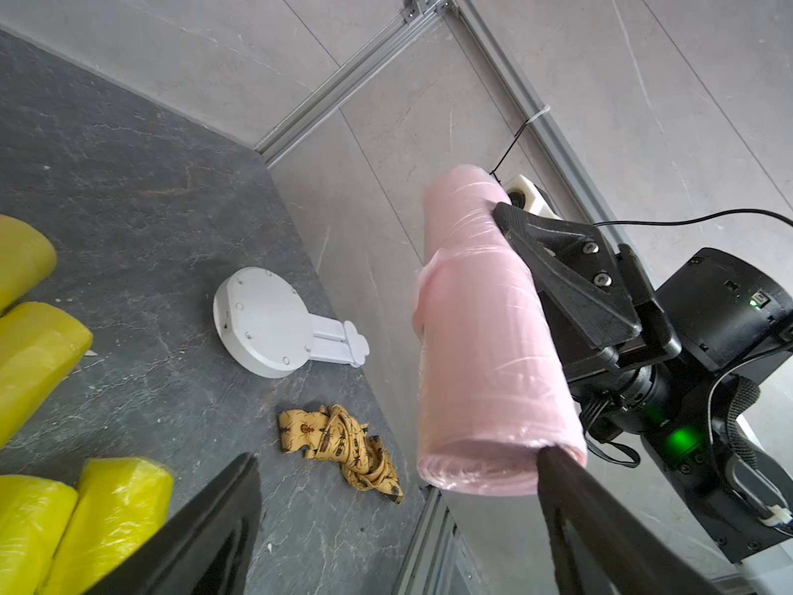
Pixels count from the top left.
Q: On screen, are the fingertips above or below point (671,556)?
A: above
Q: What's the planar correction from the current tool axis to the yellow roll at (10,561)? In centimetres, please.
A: left by 19.0 centimetres and down by 9.8 centimetres
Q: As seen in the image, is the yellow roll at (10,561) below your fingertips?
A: yes
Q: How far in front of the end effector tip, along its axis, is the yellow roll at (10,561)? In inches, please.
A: 1.0 inches
